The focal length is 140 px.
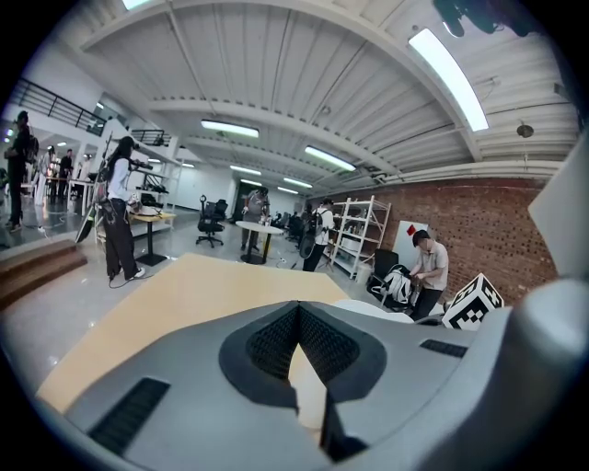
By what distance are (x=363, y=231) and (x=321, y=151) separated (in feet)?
6.84

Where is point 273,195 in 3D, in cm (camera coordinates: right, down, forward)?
(-97.3, -163.0, 575.8)

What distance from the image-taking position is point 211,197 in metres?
5.32

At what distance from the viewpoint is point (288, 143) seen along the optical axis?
3.17 metres

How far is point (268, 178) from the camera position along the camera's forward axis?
5.43 m

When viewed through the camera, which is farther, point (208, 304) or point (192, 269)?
point (192, 269)

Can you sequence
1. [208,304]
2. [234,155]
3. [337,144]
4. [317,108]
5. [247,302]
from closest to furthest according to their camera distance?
1. [208,304]
2. [247,302]
3. [317,108]
4. [337,144]
5. [234,155]

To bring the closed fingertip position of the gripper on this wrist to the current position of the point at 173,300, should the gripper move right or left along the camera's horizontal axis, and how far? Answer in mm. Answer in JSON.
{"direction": "left", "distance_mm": 453}

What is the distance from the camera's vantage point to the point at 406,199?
2.65 m

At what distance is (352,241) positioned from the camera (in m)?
3.36

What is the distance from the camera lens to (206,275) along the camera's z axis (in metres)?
0.60

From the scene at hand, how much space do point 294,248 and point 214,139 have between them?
4.32m

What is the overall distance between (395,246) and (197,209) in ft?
23.03

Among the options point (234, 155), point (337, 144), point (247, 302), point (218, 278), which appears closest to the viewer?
point (247, 302)

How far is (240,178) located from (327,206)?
459.0cm

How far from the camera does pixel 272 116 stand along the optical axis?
6.684 feet

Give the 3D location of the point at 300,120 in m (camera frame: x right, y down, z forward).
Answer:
(0.070, -2.094, 2.164)

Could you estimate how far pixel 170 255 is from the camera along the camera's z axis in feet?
6.53

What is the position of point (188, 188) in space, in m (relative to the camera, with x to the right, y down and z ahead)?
(-4.745, -1.999, 5.031)

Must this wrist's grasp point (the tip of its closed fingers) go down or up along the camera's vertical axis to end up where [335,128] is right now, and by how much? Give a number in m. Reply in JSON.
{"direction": "up", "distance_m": 2.018}

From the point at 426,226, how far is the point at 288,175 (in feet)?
16.00

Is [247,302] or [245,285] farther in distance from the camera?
[245,285]

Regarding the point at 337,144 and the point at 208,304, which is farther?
the point at 337,144

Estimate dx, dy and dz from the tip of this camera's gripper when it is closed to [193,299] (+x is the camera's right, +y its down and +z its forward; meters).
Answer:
(-0.396, 0.195, 0.316)

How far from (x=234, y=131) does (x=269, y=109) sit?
30.75 inches

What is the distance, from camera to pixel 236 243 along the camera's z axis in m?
3.72

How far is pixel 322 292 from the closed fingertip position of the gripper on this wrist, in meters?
0.71
